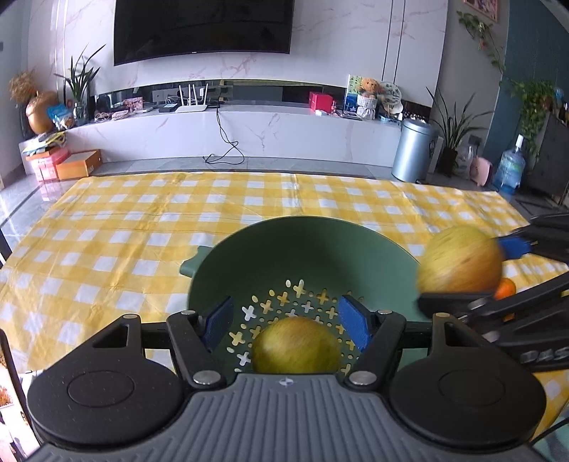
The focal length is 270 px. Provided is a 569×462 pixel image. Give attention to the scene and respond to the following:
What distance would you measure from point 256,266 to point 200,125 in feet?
4.966

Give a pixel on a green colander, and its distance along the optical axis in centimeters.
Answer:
(302, 249), 27.3 centimeters

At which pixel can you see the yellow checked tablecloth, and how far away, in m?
(142, 220), 0.369 m

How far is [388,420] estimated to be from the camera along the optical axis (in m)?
0.044

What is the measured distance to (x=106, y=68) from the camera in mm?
1312

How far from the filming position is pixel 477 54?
140.1 centimetres

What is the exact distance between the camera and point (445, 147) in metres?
1.755

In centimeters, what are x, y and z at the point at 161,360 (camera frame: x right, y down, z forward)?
(-10.9, 10.8, 19.6)

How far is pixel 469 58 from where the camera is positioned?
143.4cm

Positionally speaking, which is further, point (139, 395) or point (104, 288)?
point (104, 288)

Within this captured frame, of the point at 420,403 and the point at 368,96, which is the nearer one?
the point at 420,403

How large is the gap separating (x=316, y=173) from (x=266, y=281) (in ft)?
4.493

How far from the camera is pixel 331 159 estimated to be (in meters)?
1.718

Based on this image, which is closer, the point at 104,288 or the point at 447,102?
the point at 104,288

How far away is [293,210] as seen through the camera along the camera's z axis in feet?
1.387

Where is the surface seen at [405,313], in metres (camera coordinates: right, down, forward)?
(0.111, 0.070, 0.223)

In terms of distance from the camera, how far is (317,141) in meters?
1.634

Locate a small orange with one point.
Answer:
(506,287)

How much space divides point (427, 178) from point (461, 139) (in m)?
0.585

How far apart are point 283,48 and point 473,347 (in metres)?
1.801
